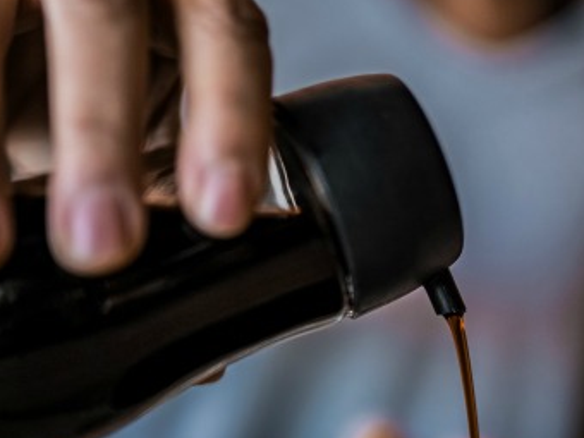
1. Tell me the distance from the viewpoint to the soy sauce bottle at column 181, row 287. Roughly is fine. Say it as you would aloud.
Three hundred fifty-four millimetres.
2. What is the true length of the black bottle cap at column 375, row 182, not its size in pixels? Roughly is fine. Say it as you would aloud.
Forty-five millimetres.
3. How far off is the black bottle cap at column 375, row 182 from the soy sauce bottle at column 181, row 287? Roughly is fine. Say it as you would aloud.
Forty-four millimetres.
